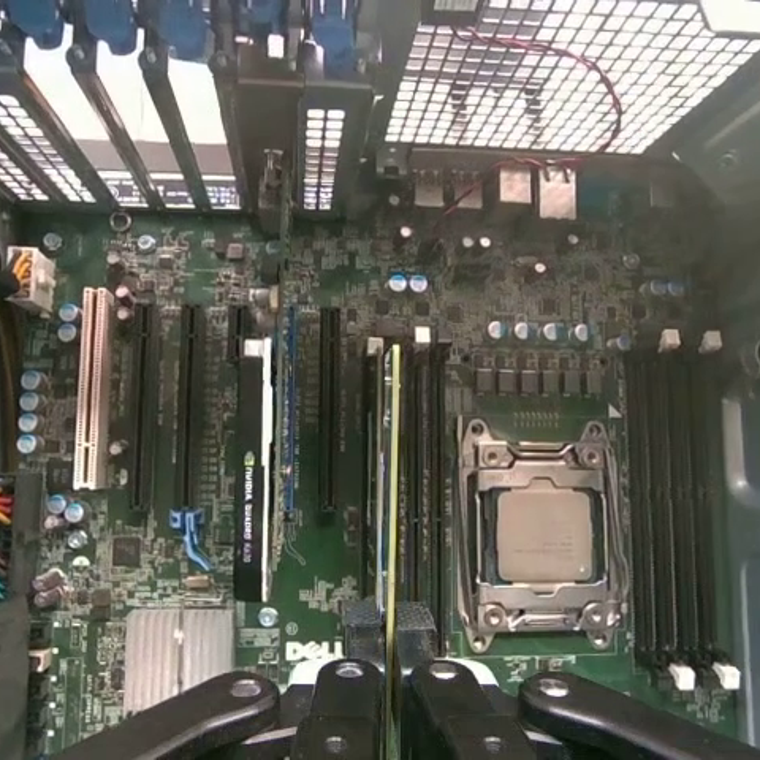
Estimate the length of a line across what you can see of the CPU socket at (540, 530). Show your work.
Physical size: about 8.3 cm
Edge pixels: (538, 442), (543, 630)
Apparent size = sqrt((543 - 538)^2 + (630 - 442)^2) = 188 px
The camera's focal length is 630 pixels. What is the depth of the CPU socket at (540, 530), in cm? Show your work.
Distance from the camera = focal length * physical size / apparent size = 630 * 8.3 / 188 = 27.8 cm
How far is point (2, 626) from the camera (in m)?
0.22
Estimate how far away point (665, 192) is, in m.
0.28
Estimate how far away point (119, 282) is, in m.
0.28
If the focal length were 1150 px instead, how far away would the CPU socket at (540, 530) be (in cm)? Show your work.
Distance from the camera = focal length * physical size / apparent size = 1150 * 8.3 / 188 = 50.8 cm
